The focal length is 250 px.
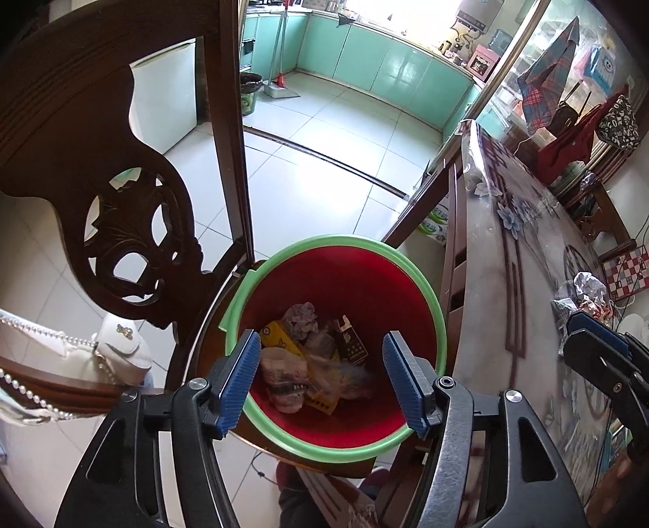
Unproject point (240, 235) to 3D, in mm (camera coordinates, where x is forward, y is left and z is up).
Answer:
(442, 147, 58)

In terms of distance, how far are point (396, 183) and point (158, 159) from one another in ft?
4.702

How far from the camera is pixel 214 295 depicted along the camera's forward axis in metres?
0.401

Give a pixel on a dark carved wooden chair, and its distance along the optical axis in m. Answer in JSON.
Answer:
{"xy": [121, 227], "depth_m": 0.172}

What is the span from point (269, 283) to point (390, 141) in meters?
1.788

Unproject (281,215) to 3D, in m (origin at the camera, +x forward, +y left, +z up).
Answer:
(1.111, 0.175, 0.237)

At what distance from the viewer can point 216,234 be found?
0.993 meters

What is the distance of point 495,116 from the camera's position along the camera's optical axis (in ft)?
2.535

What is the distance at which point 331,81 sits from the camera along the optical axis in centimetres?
204.0

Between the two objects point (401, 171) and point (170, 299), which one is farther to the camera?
point (401, 171)

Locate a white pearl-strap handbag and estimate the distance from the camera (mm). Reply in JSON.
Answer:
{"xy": [118, 349], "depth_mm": 217}

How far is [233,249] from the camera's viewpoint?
45.4cm

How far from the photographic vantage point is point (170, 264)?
262 mm

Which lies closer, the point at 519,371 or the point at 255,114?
the point at 519,371

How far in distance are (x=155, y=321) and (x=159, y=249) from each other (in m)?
0.093

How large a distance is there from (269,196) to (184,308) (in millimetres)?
920

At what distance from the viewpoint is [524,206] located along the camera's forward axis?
34.6 centimetres

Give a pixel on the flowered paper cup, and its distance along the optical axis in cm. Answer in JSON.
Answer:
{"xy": [284, 374], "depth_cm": 32.1}

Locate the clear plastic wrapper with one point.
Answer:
[344, 377]

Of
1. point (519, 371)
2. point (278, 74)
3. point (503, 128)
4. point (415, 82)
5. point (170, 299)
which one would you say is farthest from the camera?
point (415, 82)

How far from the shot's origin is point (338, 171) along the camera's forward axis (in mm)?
1339
